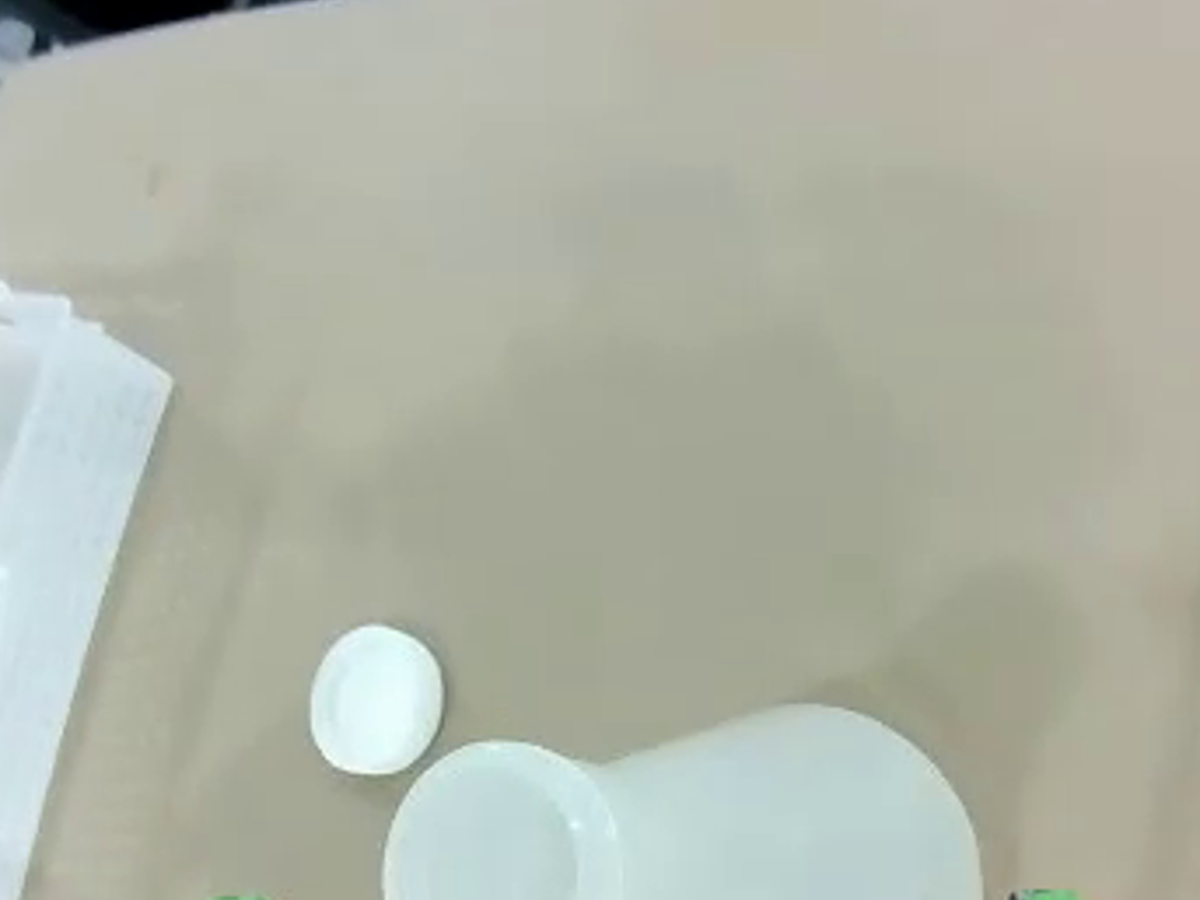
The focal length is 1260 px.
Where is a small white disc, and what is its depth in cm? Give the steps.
Position in the image: (372, 698)
Edges: (376, 625), (376, 775)
Apparent span = 775 - 625 = 150 px
Actual span ≈ 5.4 cm
Depth = focal length × actual span / apparent span = 1260 × 5.4 / 150 = 45.4 cm
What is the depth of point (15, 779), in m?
0.532
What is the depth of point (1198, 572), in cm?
32.3
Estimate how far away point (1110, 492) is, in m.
0.341
